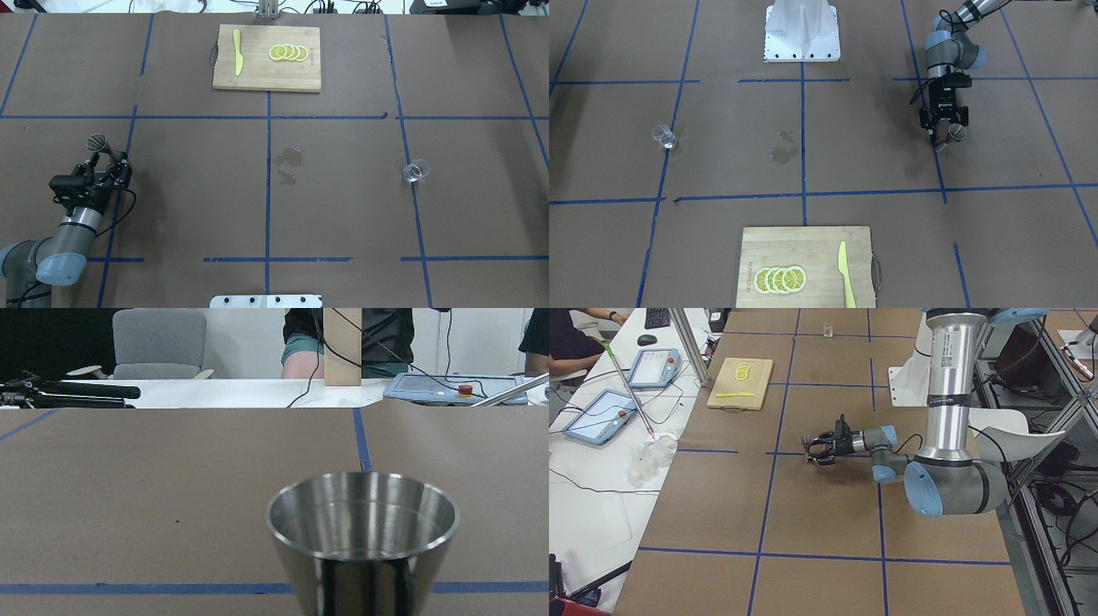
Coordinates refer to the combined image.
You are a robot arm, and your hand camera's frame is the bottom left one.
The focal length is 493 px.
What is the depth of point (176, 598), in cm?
28.0
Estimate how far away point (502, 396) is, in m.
0.97
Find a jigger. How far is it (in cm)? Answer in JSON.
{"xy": [363, 569], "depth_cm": 10.4}
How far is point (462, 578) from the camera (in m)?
0.30
